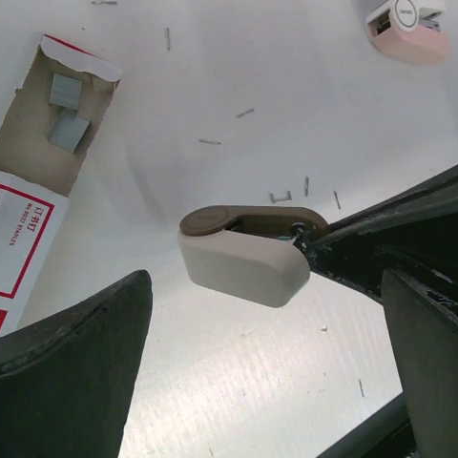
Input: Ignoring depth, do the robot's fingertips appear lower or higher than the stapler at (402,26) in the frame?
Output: Lower
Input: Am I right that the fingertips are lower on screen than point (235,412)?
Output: No
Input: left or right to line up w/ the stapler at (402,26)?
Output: Right
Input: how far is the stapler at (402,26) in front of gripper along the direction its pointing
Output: Roughly 0.204 meters
